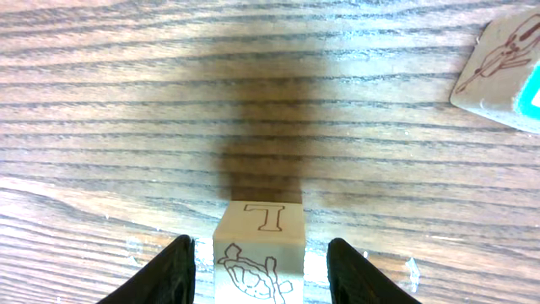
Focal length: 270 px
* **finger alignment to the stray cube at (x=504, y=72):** right by 6.7cm / up by 6.0cm
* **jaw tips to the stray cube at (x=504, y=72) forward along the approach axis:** 0.7cm
